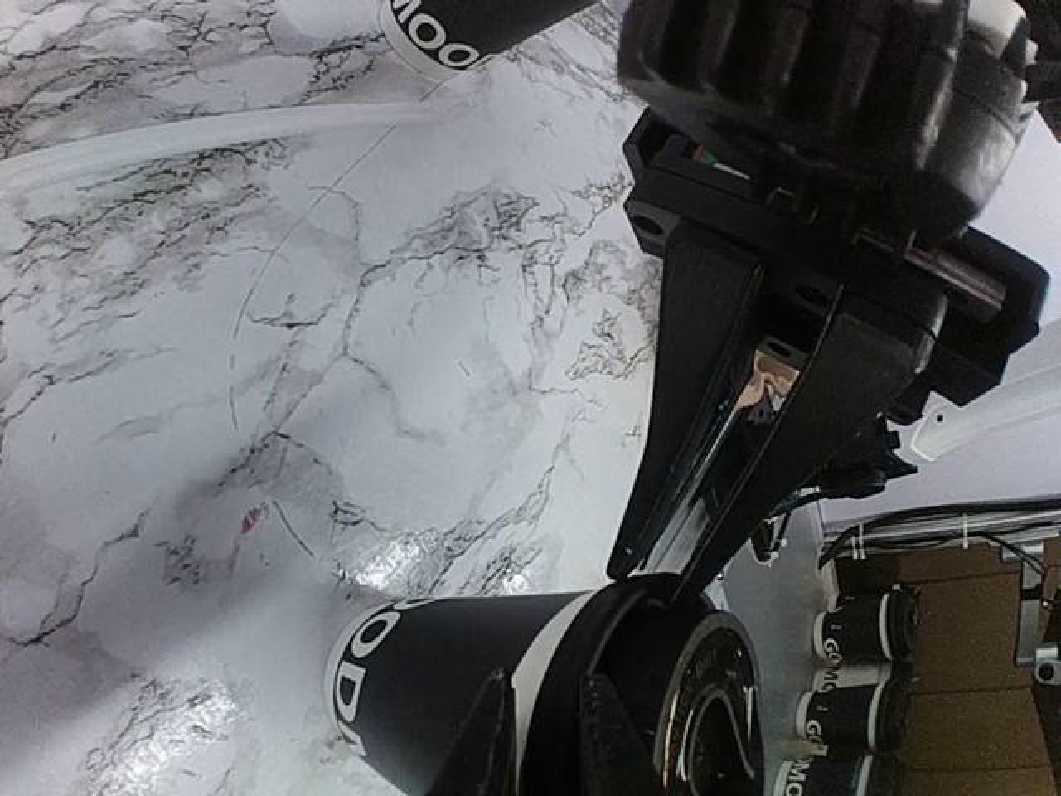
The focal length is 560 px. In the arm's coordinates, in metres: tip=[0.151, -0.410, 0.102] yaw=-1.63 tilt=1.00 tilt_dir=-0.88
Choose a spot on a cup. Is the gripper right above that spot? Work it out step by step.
Cup: at (423, 680)
Going straight down, the gripper lands at: (543, 699)
Gap right in the picture ~ 0.008 m (measured in the arm's xy plane; from this camera angle, the point appears left of the landing spot)
Gap up in the picture ~ -0.009 m (measured in the arm's xy plane; from this camera angle, the point appears above the landing spot)
Picture right, in the arm's axes = (cos(yaw), sin(yaw)) = (cos(-1.63), sin(-1.63)) = (-0.059, -0.998)
Picture up, in the arm's axes = (-sin(yaw), cos(yaw)) = (0.998, -0.059)
Move = gap right * picture right + gap up * picture up = 0.008 * (-0.059, -0.998) + (-0.009) * (0.998, -0.059) = (-0.009, -0.007) m
Goal = tip + move = (0.151, -0.410) + (-0.009, -0.007) = (0.142, -0.417) m
Distance to move = sqrt((-0.009)**2 + (-0.007)**2) = 0.011 m
Lined up (within 0.02 m)? 0.011 < 0.02, so yes
